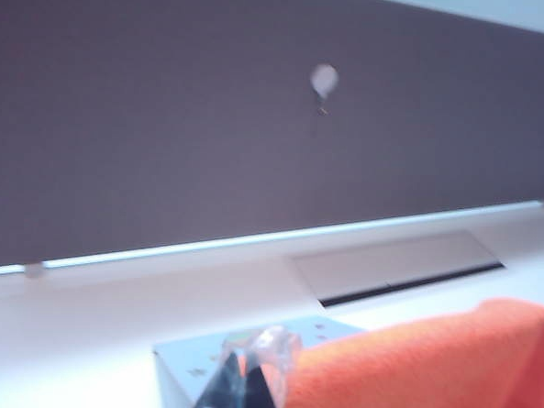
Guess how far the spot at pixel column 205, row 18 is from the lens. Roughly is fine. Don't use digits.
Fifteen inches.
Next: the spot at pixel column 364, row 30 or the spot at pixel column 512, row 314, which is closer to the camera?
The spot at pixel column 512, row 314.
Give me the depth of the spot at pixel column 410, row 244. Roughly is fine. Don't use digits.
Twenty-seven inches.
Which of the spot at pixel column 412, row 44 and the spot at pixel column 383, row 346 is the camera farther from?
The spot at pixel column 412, row 44.
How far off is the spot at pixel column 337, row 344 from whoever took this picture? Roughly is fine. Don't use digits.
Eight inches.
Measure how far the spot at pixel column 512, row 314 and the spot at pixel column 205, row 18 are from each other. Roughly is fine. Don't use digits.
Thirteen inches.
